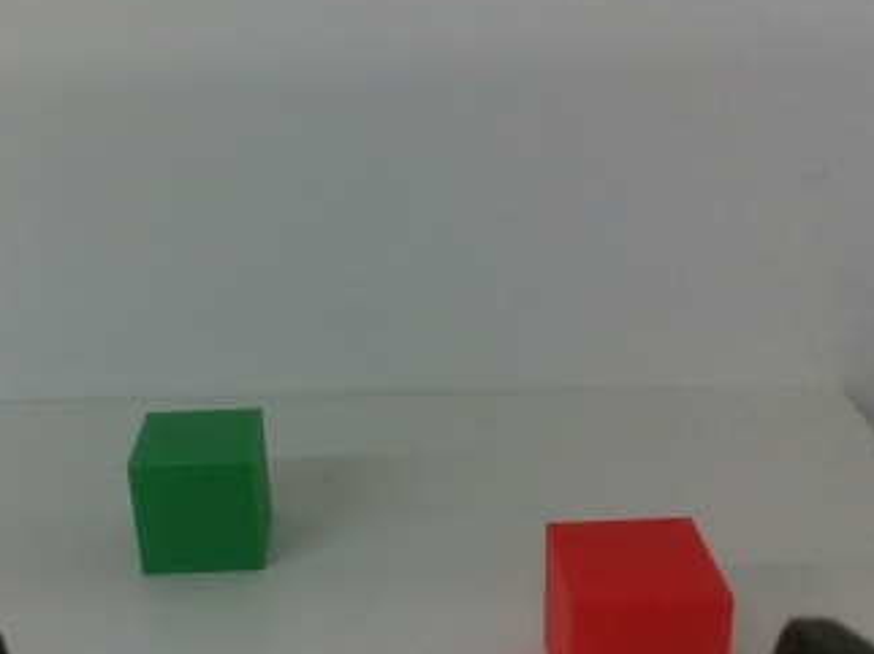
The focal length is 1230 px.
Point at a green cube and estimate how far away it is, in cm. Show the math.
Position in the image: (199, 457)
Endpoints: (194, 410), (205, 570)
Size in the image = √((205 − 194)² + (570 − 410)²) = 160 px
Actual size ≈ 6.8 cm
Distance = focal length × actual size / size in the image = 1230 × 6.8 / 160 = 52.3 cm
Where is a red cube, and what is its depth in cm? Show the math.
Position in the image: (639, 601)
Endpoints: (546, 629), (730, 622)
Size in the image = √((730 − 546)² + (629 − 622)²) = 184 px
Actual size ≈ 5.9 cm
Distance = focal length × actual size / size in the image = 1230 × 5.9 / 184 = 39.4 cm
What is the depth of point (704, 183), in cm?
60.3
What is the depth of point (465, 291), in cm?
63.1
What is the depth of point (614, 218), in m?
0.612
